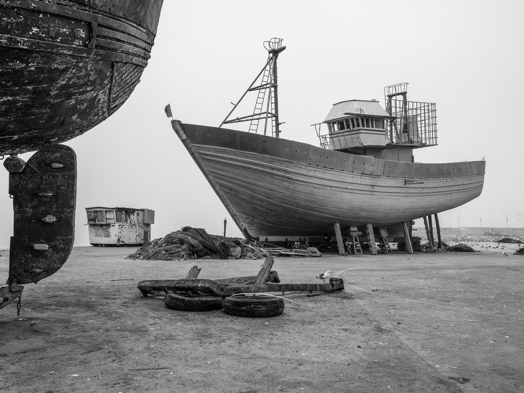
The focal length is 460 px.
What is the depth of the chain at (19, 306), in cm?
454.3
